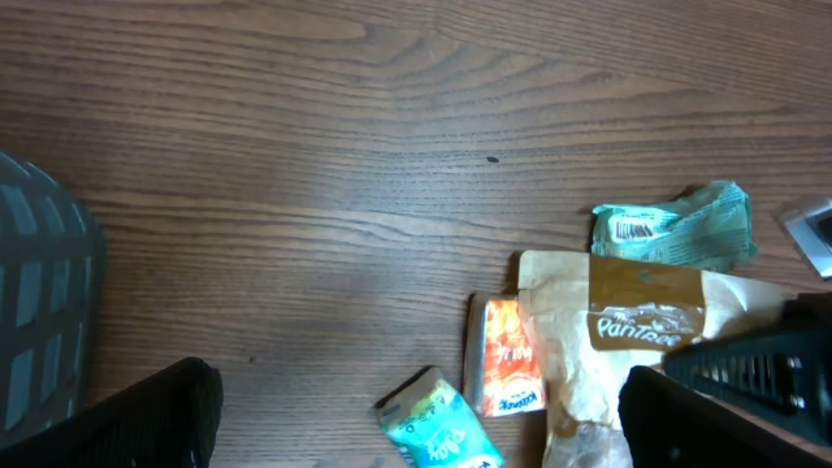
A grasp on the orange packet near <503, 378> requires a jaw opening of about 44 mm.
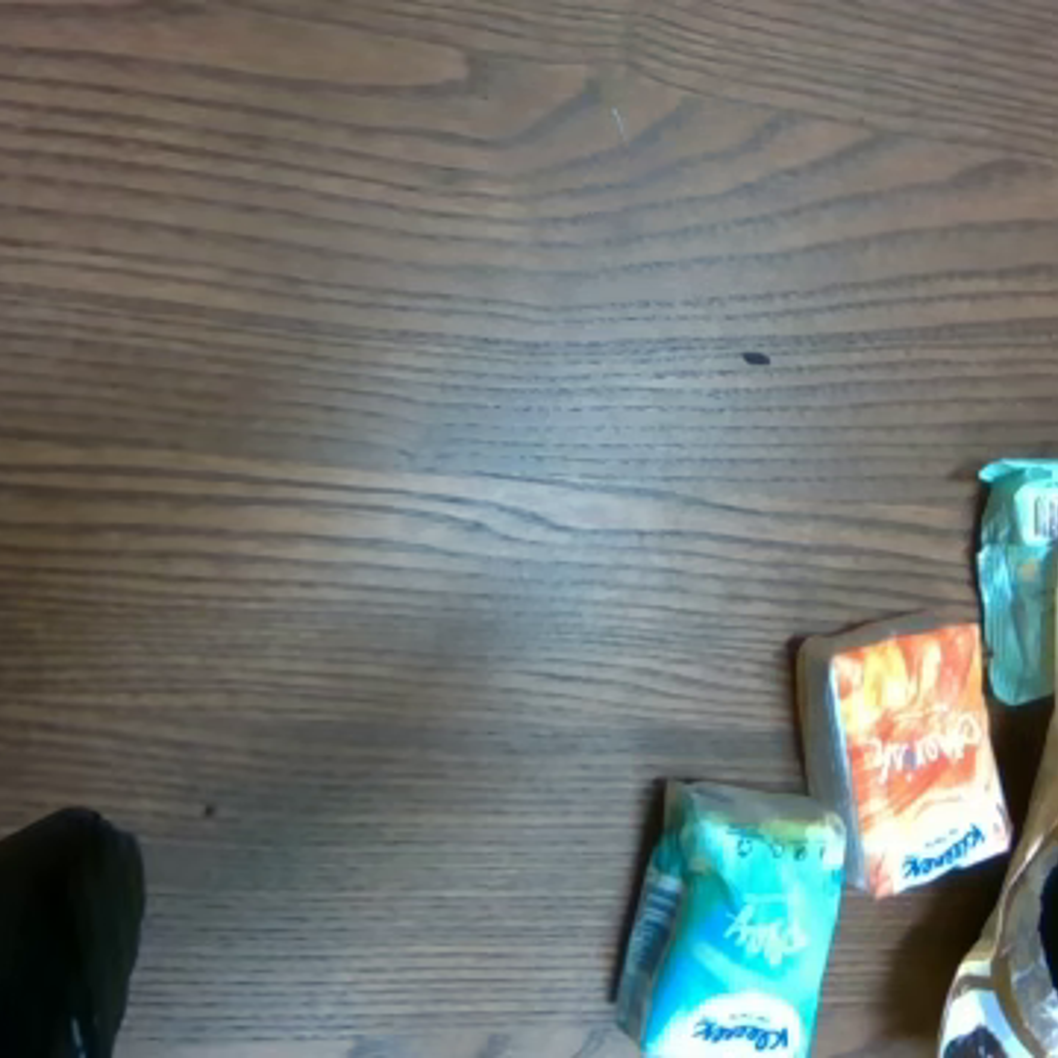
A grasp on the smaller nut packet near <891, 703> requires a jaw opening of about 55 mm.
